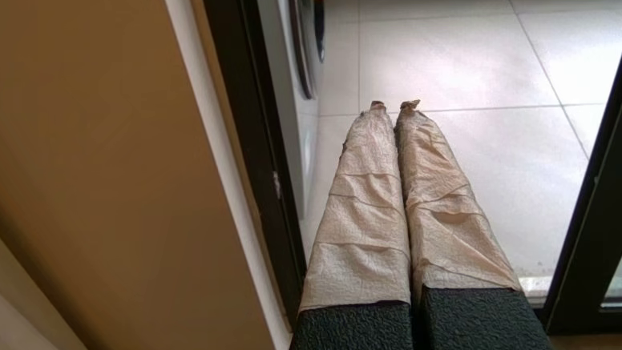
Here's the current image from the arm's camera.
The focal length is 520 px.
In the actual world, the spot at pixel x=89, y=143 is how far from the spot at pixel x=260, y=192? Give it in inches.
9.1 in
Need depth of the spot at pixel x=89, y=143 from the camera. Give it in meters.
0.457 m
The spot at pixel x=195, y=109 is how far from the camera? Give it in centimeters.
45.4 cm
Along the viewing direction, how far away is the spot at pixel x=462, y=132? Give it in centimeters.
143.6 cm
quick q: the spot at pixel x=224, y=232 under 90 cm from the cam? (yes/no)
Yes
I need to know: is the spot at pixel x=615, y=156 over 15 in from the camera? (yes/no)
Yes
